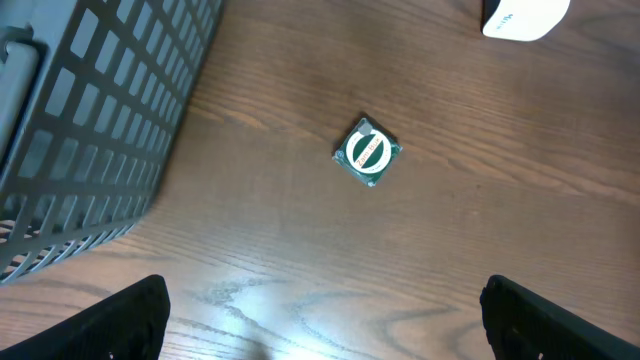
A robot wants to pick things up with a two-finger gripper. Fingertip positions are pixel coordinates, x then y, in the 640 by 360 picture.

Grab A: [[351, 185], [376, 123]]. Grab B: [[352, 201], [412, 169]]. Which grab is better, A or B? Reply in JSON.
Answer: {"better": "A", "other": "slips"}

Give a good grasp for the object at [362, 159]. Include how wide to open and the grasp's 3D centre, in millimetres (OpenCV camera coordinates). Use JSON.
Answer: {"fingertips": [[339, 134], [390, 174]], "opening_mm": 84, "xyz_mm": [55, -33, 423]}

